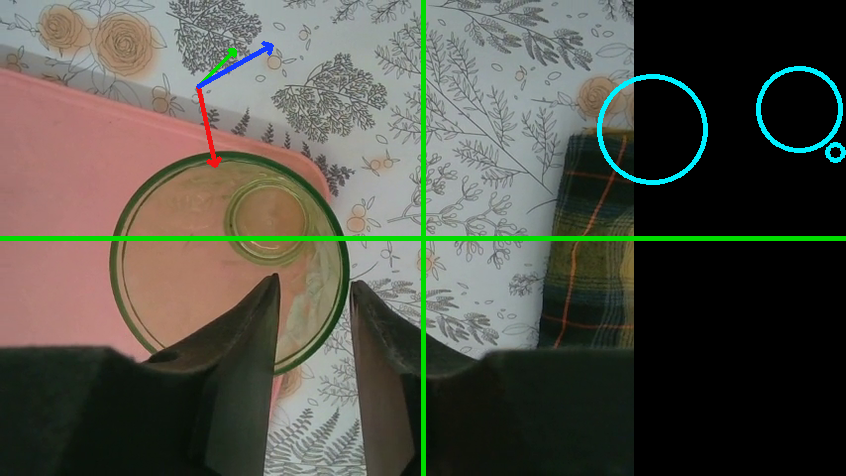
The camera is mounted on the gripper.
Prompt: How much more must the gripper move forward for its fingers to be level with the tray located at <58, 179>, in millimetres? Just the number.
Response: 116

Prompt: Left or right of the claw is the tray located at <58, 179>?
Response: left

